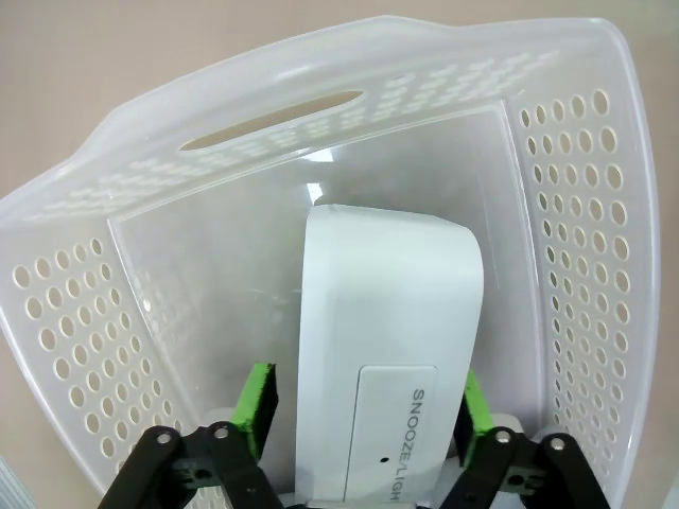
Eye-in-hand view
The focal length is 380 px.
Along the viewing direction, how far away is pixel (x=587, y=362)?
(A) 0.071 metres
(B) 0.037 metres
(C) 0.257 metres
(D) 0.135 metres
(D) 0.135 metres
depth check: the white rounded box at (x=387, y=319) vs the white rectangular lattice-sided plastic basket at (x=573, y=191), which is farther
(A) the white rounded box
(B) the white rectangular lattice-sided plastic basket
(B) the white rectangular lattice-sided plastic basket
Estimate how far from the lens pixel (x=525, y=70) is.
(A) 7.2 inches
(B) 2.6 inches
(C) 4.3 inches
(C) 4.3 inches
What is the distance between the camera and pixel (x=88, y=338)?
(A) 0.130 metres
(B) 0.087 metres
(A) 0.130 metres
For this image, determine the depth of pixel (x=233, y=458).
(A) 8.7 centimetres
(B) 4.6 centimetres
(A) 8.7 centimetres
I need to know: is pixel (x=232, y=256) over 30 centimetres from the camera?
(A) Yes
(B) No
(B) No
